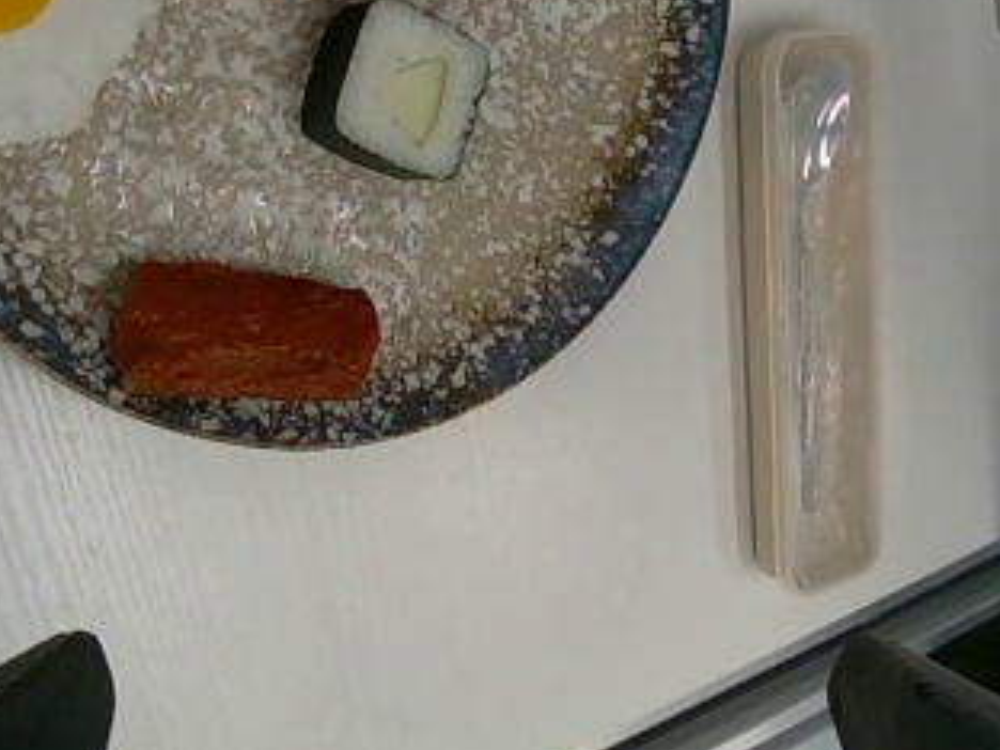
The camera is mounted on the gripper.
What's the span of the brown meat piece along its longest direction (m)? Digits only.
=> 0.071
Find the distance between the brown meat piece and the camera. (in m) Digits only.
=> 0.323
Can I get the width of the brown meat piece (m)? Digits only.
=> 0.034
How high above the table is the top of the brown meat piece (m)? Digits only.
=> 0.027
